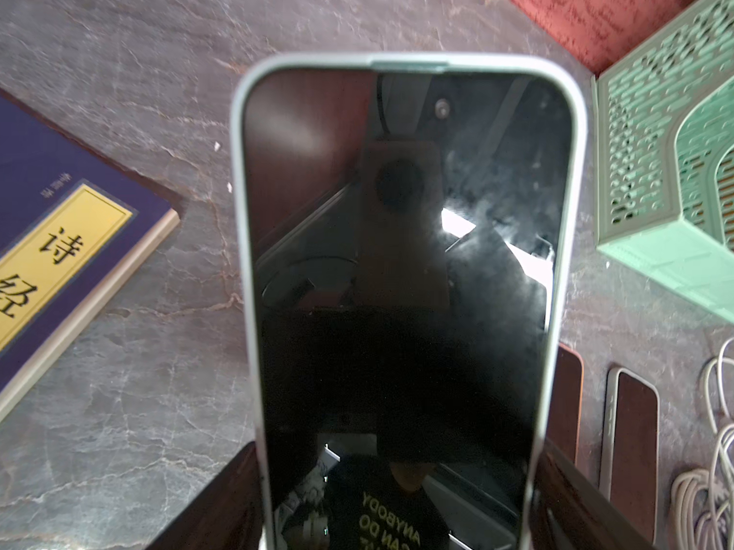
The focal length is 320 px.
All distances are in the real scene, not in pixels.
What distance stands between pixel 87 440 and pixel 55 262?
0.291ft

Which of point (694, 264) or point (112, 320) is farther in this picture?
point (694, 264)

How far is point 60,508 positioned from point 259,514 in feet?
0.513

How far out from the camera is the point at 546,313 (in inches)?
3.07

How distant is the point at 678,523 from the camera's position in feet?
1.045

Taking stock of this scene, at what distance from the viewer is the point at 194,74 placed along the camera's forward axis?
0.246 metres

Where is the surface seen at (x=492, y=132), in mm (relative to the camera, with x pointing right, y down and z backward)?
(26, -28, -65)

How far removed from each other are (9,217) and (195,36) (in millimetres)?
164

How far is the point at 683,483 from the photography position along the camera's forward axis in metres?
0.335

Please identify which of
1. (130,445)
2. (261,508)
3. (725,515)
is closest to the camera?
(261,508)

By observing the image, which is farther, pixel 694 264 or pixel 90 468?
pixel 694 264

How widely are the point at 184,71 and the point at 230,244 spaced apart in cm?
12.5

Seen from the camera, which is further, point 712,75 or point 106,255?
point 712,75

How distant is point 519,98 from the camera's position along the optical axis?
6.2cm

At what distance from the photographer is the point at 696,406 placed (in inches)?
15.19

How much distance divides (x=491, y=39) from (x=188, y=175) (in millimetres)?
375

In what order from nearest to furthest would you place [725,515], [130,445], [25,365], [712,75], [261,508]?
1. [261,508]
2. [25,365]
3. [130,445]
4. [712,75]
5. [725,515]

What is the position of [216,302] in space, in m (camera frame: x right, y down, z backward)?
(-0.095, 0.017, -0.219)

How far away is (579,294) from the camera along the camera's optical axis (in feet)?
1.140

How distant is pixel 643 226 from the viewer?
1.068 ft

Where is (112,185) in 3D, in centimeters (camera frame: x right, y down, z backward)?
(-14.5, -4.8, -20.0)

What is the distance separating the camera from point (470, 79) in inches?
2.47

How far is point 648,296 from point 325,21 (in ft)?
1.589
